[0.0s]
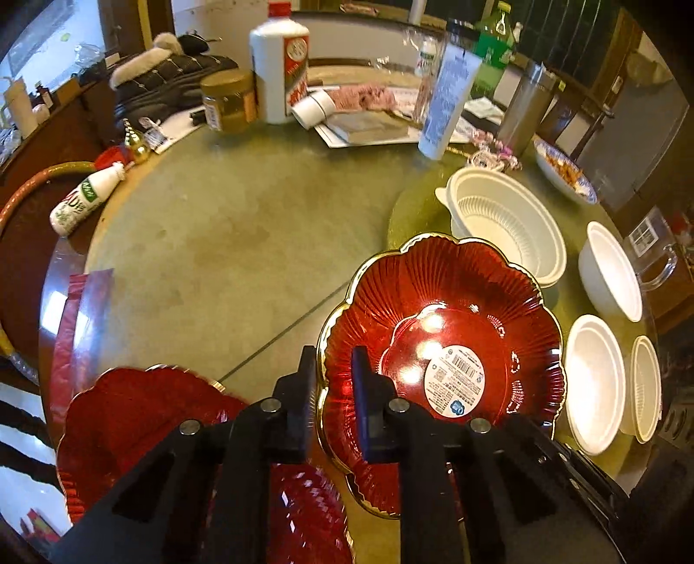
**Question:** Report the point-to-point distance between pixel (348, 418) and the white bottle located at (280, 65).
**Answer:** 36.3cm.

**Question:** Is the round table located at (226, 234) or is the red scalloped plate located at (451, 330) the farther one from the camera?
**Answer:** The round table.

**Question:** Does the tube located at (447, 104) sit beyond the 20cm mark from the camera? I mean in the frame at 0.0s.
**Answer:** Yes.

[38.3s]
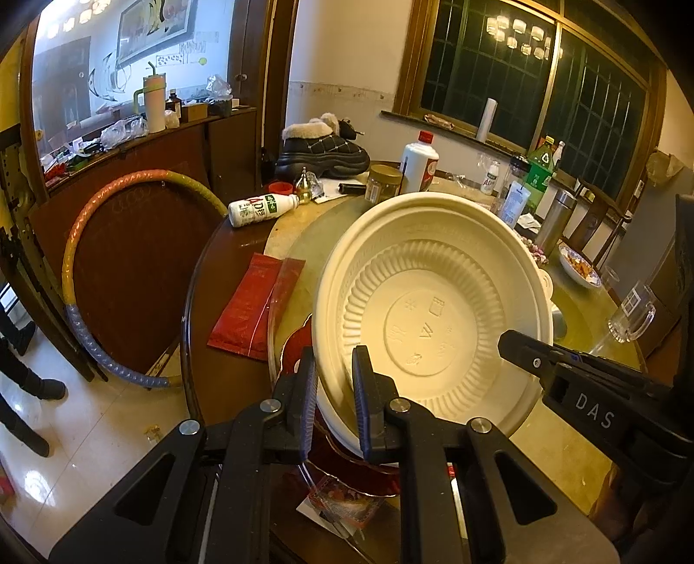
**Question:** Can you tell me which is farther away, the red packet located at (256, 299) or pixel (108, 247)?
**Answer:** Pixel (108, 247).

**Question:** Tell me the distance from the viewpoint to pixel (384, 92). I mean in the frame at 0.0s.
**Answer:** 37.0cm.

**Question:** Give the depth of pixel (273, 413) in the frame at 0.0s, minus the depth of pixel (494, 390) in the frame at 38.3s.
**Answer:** -6.7cm.

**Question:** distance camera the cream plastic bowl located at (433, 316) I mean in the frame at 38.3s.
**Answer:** 16.5cm.

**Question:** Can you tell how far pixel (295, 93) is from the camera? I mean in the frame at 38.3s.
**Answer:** 156.3cm.

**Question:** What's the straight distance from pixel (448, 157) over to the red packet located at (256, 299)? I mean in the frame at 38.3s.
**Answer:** 162.8cm.

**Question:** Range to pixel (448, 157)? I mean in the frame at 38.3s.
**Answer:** 146.8cm.

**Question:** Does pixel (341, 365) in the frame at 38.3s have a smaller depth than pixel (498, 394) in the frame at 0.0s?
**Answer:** Yes.

